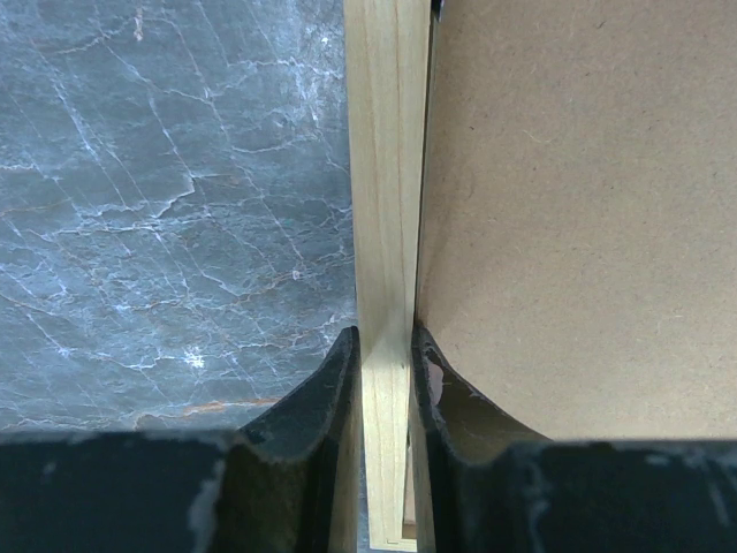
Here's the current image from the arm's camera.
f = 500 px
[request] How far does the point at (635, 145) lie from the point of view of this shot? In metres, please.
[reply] About 0.102 metres.
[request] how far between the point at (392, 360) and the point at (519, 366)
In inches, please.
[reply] About 1.6 inches.
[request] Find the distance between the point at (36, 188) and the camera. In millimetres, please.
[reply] About 136 millimetres.
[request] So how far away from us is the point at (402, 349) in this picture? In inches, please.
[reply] About 5.7 inches.
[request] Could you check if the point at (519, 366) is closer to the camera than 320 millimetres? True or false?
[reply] True.
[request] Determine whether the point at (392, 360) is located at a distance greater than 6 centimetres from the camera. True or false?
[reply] True.
